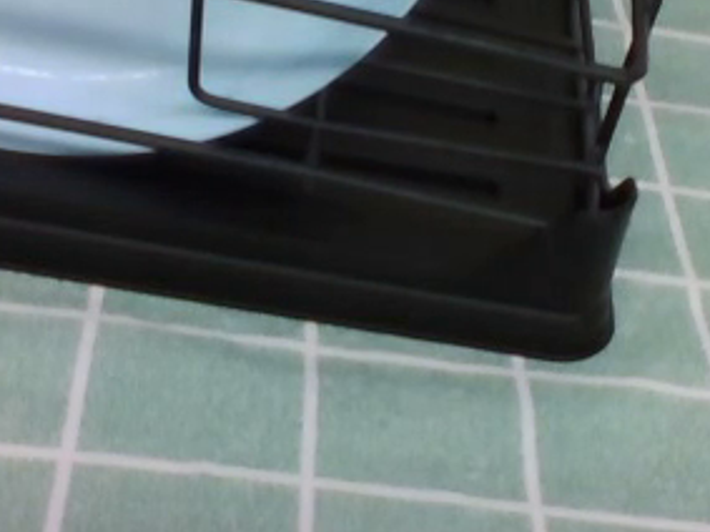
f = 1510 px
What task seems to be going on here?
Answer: It looks like dishes are being put into or taken out of a rack, though the photo alone doesn't make it certain.
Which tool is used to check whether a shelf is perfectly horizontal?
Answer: A spirit level
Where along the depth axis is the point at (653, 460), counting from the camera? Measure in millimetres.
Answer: approx. 336 millimeters
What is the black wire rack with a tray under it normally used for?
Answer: It is normally used for holding washed dishes while they drain and dry.
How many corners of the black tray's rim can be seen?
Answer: Just one
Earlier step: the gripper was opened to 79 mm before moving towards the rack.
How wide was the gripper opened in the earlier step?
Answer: The gripper was opened to 79 mm.
